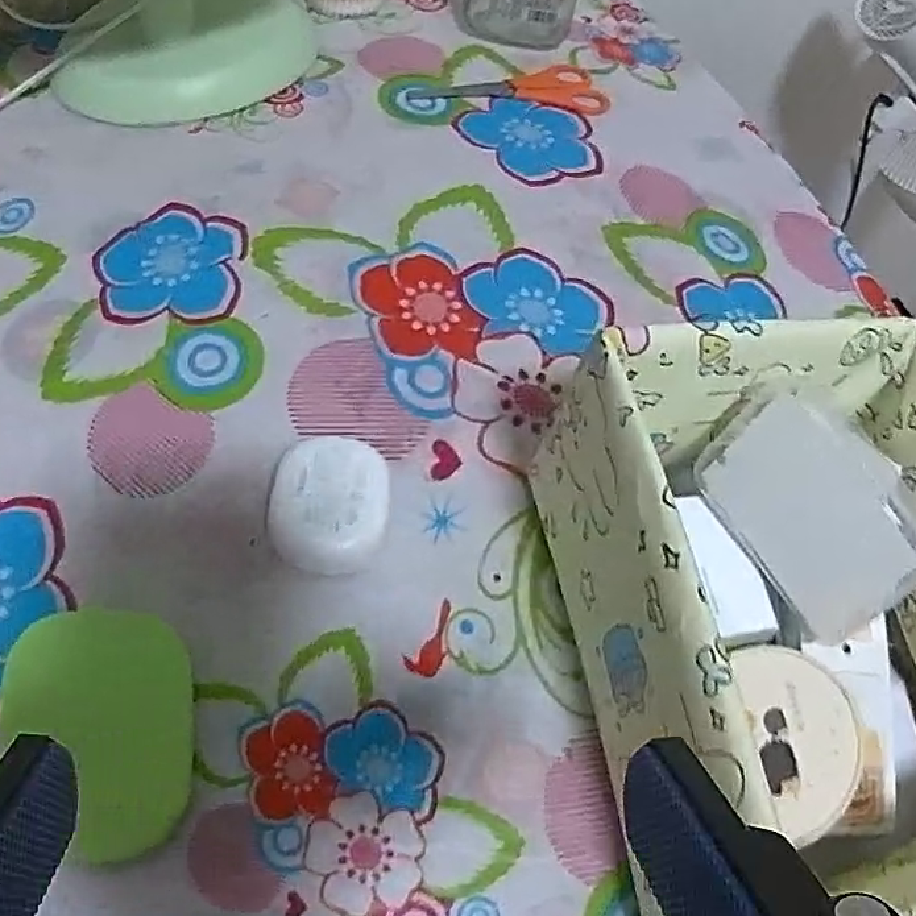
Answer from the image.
To get to the pale-green cartoon-print open box @ (x=633, y=554), must the small white glossy rounded-square case @ (x=330, y=504) move right or left in the picture?
right
Is the small white glossy rounded-square case @ (x=330, y=504) too broad to fit between fingers with a 0.8 in opening? (yes/no)
yes
